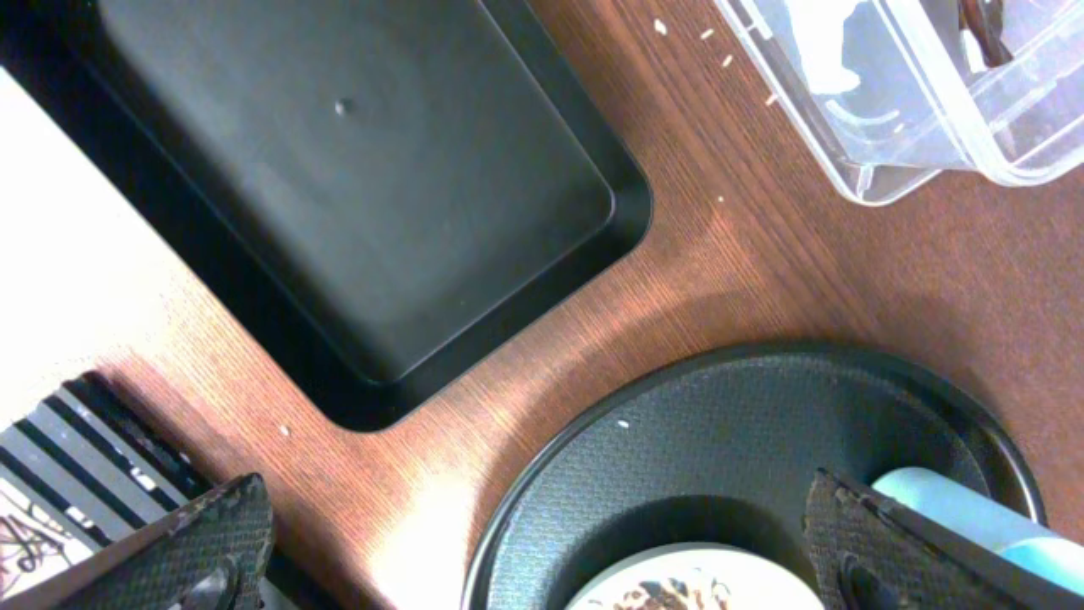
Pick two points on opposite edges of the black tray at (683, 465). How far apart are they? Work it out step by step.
Physical span ~ 30.4 cm
Opposite edges: (512, 488), (1015, 450)
Apparent span = sqrt((1015 - 512)**2 + (488 - 450)**2) = 504 px
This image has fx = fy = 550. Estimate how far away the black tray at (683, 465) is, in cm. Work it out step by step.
Distance = focal length * physical span / apparent span = 550 * 30.4 / 504 = 33.2 cm
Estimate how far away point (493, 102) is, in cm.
27.8
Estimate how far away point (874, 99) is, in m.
0.274
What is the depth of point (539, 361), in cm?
30.9
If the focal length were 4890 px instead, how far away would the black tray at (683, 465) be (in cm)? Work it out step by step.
Distance = focal length * physical span / apparent span = 4890 * 30.4 / 504 = 295.0 cm
